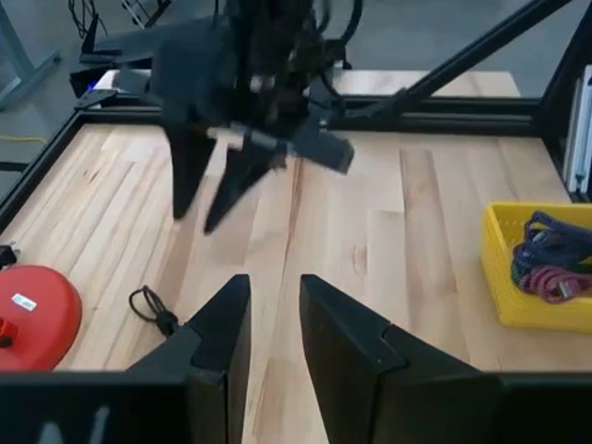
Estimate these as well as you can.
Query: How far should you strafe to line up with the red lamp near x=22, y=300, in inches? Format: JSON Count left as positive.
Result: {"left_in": 9.9}
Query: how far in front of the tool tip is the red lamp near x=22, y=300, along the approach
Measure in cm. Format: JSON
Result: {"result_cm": 28.4}
